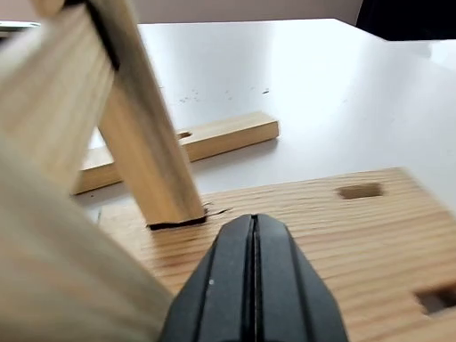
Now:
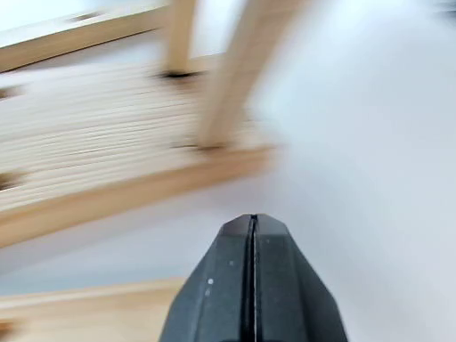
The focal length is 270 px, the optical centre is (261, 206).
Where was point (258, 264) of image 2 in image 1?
on the gripper
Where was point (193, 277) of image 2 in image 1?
on the gripper
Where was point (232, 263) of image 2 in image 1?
on the gripper
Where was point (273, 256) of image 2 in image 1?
on the gripper
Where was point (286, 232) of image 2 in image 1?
on the gripper
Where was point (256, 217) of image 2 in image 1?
on the gripper
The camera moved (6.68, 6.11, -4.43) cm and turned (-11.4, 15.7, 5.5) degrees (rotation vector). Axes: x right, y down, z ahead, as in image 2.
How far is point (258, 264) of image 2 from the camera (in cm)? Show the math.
In image 1: it moves with the camera, so can't triangulate
Depth by eye ≈ 6.6 cm
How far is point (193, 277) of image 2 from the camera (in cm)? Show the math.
In image 1: it moves with the camera, so can't triangulate
Depth by eye ≈ 6.5 cm
